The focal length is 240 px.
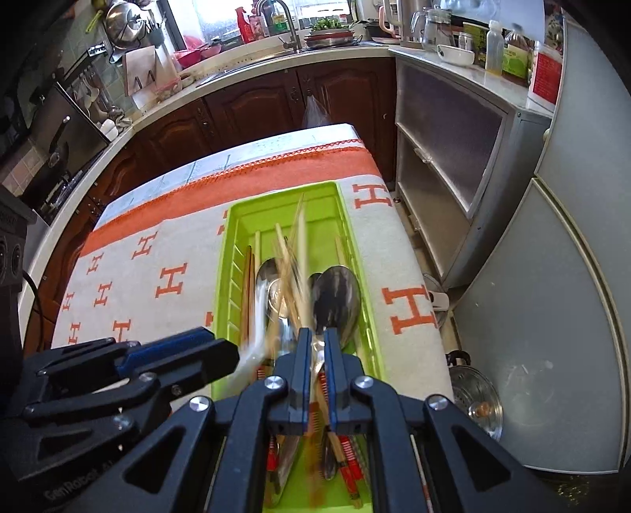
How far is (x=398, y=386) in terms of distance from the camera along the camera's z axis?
0.547ft

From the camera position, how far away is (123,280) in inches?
11.20

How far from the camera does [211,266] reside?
0.262m

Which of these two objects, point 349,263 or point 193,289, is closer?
point 349,263

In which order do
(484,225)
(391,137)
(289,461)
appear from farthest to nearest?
(391,137), (484,225), (289,461)

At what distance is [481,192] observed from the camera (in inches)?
16.82

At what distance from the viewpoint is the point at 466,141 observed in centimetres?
43.3

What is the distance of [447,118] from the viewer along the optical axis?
46.7cm

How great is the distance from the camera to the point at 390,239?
0.790 ft

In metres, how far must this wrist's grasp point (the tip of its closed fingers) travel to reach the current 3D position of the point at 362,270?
0.066

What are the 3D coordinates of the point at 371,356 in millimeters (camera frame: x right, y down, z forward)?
(39, 59, 160)

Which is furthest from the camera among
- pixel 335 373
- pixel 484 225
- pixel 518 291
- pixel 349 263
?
pixel 484 225

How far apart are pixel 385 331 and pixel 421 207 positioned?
0.809 metres

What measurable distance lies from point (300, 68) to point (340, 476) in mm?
1020

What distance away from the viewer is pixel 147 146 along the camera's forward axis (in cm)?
75.7

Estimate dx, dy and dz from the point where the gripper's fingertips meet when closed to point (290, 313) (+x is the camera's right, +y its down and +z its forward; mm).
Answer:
(-20, -5, 52)

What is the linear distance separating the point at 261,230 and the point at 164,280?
145 mm

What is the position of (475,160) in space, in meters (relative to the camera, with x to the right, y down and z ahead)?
(0.367, -0.259, 0.425)

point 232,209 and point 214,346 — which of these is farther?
point 232,209

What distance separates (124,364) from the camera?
0.085 metres

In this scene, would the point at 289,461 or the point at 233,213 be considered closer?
the point at 289,461

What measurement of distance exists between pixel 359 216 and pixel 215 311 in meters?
0.182

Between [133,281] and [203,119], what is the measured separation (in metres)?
0.793

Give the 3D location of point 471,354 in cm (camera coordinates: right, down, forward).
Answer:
(48.6, 25.9, 60.9)

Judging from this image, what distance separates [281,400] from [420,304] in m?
0.162

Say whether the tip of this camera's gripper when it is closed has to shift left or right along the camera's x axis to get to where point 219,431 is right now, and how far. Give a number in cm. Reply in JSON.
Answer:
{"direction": "left", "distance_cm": 3.4}

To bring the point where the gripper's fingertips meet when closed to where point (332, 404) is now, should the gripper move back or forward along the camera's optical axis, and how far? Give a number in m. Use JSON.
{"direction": "back", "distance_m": 0.056}
